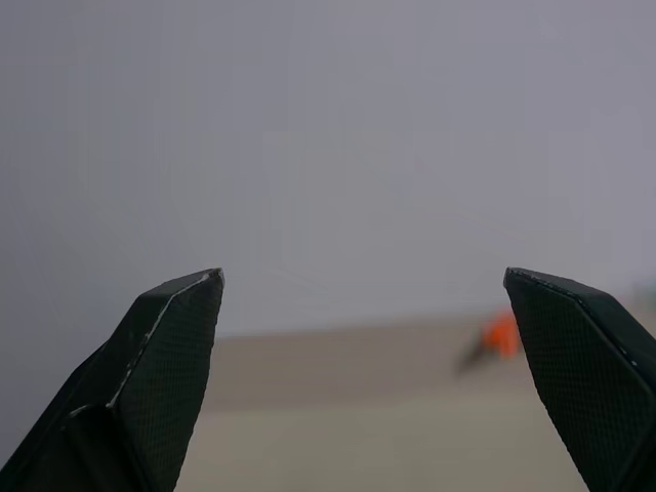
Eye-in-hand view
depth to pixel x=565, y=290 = 7.8 centimetres
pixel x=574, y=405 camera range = 7.4 centimetres
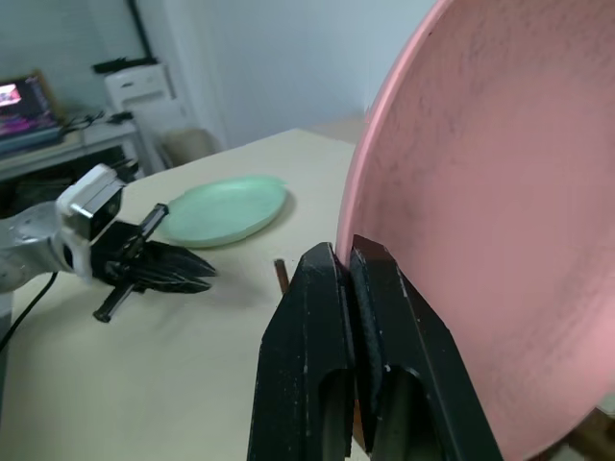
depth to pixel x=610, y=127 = 14.1 centimetres
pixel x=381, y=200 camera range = 10.5 centimetres
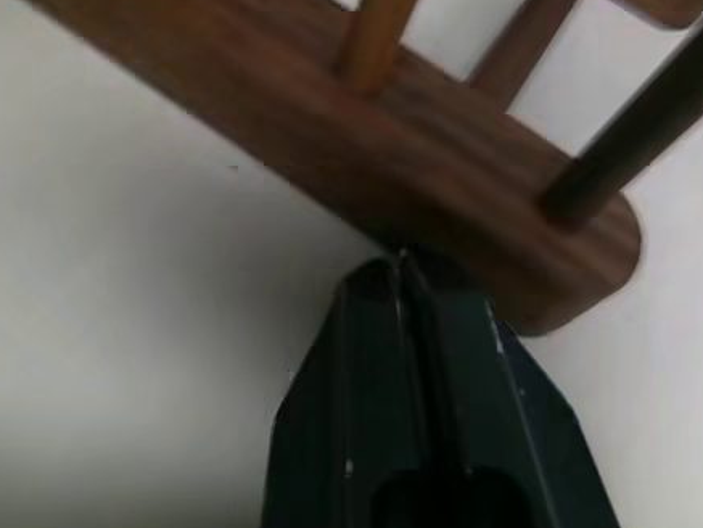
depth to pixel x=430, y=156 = 9.8 centimetres
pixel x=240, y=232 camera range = 10.5 centimetres
